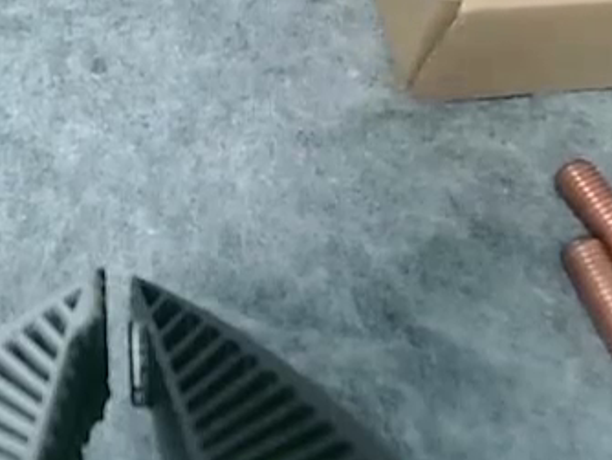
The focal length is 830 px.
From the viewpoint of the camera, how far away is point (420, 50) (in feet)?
0.59

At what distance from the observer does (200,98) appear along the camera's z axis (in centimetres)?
18.9

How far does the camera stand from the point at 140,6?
196 mm

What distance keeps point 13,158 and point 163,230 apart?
0.04 meters

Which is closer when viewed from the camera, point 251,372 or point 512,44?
point 251,372

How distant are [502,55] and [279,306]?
0.234ft

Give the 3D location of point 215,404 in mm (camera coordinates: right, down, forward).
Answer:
(-11, 20, 99)

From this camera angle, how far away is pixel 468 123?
7.64 inches

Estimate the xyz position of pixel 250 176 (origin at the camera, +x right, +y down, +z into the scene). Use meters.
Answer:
(-0.012, -0.012, 0.183)

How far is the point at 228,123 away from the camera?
18.7 cm

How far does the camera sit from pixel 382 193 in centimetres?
18.5

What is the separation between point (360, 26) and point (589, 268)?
0.07 meters

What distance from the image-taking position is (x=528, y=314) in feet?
0.59

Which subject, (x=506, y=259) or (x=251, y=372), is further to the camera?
(x=506, y=259)

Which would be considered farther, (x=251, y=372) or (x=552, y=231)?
(x=552, y=231)

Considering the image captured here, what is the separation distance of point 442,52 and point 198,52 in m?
0.06

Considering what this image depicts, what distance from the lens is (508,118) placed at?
196 millimetres

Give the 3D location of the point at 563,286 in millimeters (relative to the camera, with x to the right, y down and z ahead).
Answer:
(53, 11, 183)

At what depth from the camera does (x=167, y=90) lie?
18.8 centimetres

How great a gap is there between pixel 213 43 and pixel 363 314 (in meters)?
0.07
